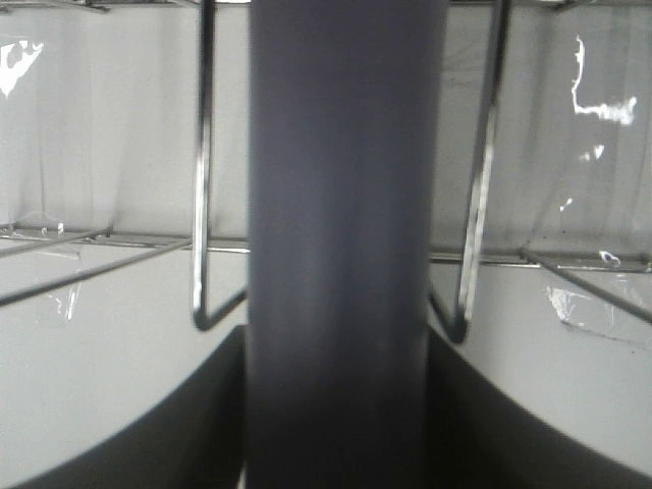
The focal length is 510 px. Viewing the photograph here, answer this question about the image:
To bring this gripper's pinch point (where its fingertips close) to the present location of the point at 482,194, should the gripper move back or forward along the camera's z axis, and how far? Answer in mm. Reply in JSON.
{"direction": "forward", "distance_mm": 51}

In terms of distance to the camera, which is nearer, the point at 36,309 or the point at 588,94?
the point at 588,94

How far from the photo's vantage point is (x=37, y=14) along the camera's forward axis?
7.02 inches

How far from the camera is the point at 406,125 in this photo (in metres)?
0.08

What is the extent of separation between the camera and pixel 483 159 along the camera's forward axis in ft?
0.56

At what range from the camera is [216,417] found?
8.0 centimetres

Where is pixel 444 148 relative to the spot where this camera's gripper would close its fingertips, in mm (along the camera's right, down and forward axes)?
(39, -58, 50)

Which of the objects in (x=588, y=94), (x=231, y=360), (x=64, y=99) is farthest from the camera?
(x=64, y=99)

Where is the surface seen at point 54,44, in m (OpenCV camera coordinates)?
(-0.095, -0.064, 0.180)

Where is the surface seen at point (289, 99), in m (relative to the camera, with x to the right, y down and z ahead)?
(-0.006, -0.020, 0.080)

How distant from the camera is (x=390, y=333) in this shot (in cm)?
8.7

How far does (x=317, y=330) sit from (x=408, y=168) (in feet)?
0.10

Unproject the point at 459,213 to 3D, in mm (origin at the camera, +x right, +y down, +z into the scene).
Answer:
(45, -5, 173)

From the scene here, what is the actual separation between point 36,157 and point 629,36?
0.666 ft

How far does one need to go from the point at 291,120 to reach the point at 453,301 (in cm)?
11.9

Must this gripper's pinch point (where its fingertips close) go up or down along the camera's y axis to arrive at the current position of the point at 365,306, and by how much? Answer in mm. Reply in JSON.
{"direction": "up", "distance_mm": 18}

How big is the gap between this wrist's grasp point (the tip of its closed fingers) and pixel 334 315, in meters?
0.04

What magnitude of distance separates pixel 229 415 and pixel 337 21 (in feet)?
0.22

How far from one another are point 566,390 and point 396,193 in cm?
13.6

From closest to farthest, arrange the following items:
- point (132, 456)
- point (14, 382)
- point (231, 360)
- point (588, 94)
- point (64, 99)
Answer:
1. point (132, 456)
2. point (231, 360)
3. point (588, 94)
4. point (64, 99)
5. point (14, 382)

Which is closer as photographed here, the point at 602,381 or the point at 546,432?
the point at 546,432

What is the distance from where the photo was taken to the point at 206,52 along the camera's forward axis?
175 millimetres

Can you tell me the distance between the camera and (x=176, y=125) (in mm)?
180

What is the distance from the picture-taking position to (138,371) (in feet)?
0.65

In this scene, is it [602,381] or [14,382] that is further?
[14,382]

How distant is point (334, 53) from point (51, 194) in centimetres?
15.1

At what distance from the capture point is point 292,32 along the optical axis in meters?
0.08
